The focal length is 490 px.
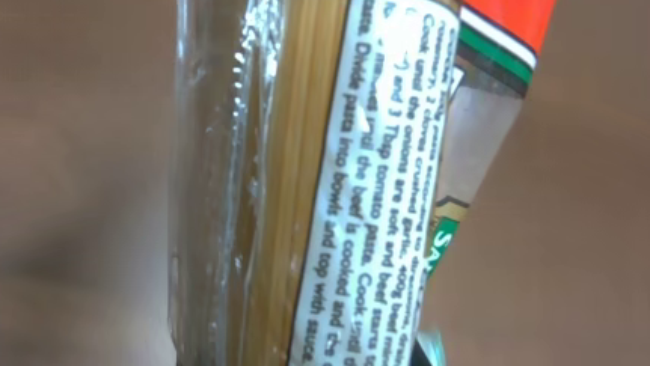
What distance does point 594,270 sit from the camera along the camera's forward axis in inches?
22.98

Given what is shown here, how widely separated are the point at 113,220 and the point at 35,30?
0.580 ft

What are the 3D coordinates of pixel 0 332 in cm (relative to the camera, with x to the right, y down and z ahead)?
(-23.1, 10.7, 33.3)

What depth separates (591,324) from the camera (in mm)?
561

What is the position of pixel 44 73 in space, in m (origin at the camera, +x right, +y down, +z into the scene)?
(-0.234, -0.092, 0.392)

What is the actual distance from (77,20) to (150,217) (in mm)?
187

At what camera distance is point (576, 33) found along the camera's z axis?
629 millimetres

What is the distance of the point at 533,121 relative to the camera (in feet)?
1.997

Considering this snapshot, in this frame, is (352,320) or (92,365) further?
(92,365)

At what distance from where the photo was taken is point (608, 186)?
24.90 inches

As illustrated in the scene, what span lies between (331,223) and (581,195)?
0.630 m

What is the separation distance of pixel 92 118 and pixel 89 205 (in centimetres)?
7.5

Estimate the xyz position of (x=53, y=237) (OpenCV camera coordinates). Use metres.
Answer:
(-0.209, 0.042, 0.363)

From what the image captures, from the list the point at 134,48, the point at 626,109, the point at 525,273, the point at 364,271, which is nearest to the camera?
the point at 364,271

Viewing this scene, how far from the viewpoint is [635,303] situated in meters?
0.597

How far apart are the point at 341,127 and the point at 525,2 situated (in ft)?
0.143

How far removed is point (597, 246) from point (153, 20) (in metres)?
0.553

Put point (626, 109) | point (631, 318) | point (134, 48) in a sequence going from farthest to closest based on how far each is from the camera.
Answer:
point (626, 109)
point (631, 318)
point (134, 48)

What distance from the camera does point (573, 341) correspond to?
1.782 feet

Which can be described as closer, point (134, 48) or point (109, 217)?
point (109, 217)

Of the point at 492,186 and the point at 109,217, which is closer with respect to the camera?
the point at 109,217

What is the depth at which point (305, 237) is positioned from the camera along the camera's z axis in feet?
0.191

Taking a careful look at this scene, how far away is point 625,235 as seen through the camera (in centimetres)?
62.1
